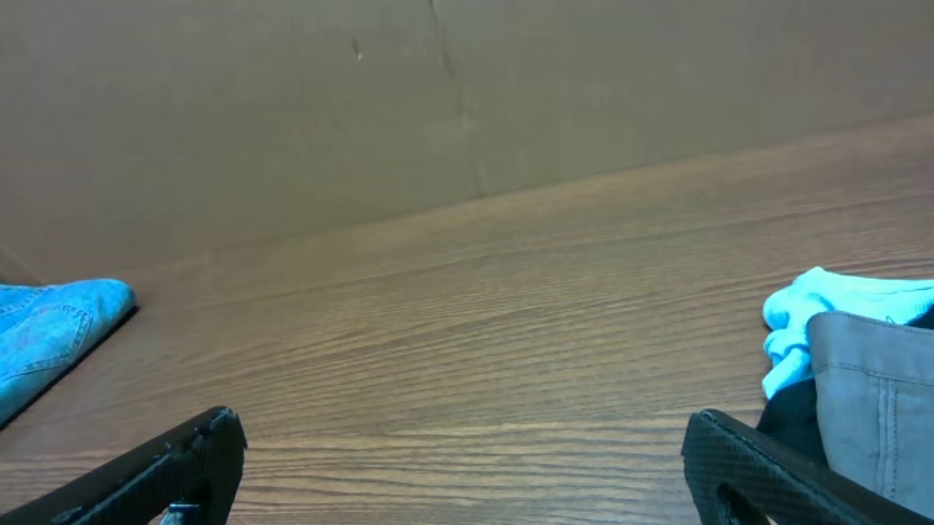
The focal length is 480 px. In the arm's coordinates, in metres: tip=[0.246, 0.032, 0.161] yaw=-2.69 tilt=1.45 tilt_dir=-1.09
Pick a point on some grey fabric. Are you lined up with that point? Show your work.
Grey fabric: pixel (873, 355)
Going straight down, the gripper lands: below the image
Gap right in the image ≈ 0.177 m
Gap up in the image ≈ 0.115 m
Image right, in the arm's axes = (cos(yaw), sin(yaw)) = (cos(-2.69), sin(-2.69)) = (-0.900, -0.436)
Image up, in the arm's axes = (-sin(yaw), cos(yaw)) = (0.436, -0.900)
Move = gap right × image right + gap up × image up = 0.177 × (-0.900, -0.436) + 0.115 × (0.436, -0.900) = (-0.109, -0.181) m
Goal = tip + move = (0.246, 0.032) + (-0.109, -0.181) = (0.137, -0.149) m
Distance to move = √((-0.109)² + (-0.181)²) = 0.211 m
Lined up (within 0.02 m)? 0.211 ≥ 0.02, so no
